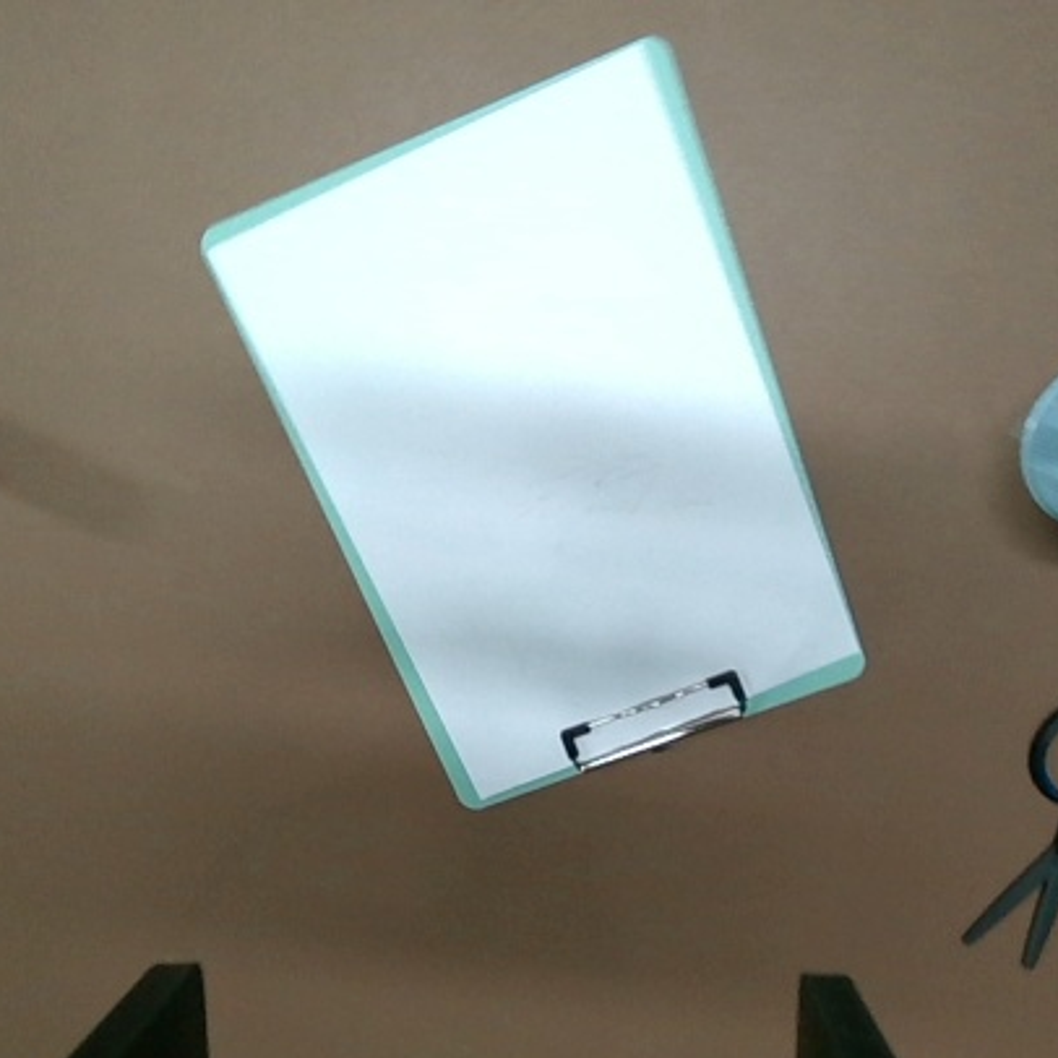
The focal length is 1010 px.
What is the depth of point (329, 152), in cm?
44.1
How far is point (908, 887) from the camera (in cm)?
54.8
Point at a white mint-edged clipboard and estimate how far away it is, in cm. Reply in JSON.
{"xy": [499, 319], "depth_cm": 45.9}
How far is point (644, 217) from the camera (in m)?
0.445
